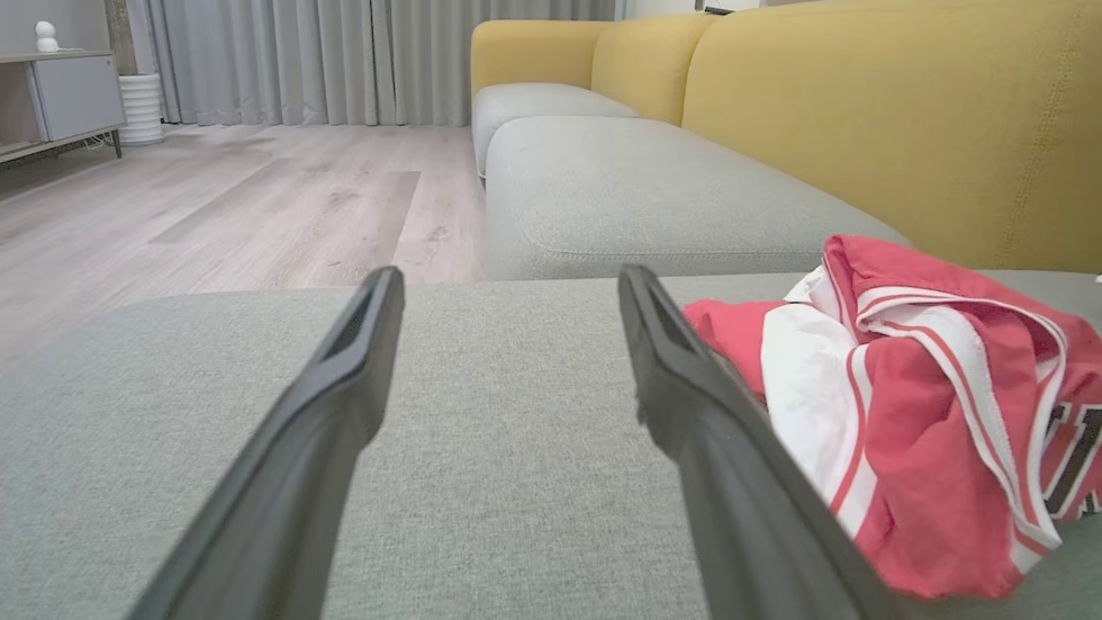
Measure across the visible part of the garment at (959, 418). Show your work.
Real size ≈ 18.6 cm
Edges: (824, 251), (1061, 545)
Apparent size = √((1061 - 824)² + (545 - 251)²) = 378 px
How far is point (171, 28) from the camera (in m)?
3.390
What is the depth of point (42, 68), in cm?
207.3
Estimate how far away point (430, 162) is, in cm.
260.3
